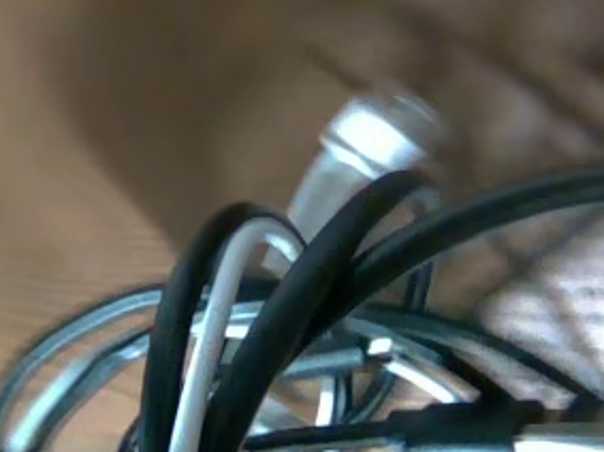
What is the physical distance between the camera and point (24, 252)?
29.1cm

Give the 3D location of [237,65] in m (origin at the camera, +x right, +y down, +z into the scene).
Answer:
(-0.018, -0.043, 0.187)

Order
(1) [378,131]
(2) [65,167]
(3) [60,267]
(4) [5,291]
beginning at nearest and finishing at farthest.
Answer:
(1) [378,131], (2) [65,167], (3) [60,267], (4) [5,291]

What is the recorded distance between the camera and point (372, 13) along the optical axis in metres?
0.160

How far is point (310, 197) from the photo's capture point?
0.181 meters

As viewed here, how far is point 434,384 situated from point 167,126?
108mm

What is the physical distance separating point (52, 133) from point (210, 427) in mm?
197

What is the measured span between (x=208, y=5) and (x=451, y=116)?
7.5 cm

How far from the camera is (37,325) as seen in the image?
300 mm

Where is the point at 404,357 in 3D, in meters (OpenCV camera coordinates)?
(0.022, 0.029, 0.159)

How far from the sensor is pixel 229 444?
8.5 centimetres

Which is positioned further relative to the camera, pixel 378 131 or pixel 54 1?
pixel 54 1

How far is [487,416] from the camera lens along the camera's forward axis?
0.501 feet

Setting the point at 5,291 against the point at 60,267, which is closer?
the point at 60,267

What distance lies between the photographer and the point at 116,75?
0.723 ft

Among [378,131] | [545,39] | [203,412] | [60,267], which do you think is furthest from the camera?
[60,267]

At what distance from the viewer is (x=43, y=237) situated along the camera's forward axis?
0.906ft

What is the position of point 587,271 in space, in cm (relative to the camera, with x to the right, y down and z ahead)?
(5.3, 0.9, 14.4)

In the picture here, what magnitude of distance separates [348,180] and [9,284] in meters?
0.205

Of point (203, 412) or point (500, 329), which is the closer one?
point (203, 412)

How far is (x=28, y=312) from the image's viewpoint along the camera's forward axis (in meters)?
0.302

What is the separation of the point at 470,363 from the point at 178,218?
0.327 feet

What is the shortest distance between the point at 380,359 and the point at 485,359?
22 millimetres
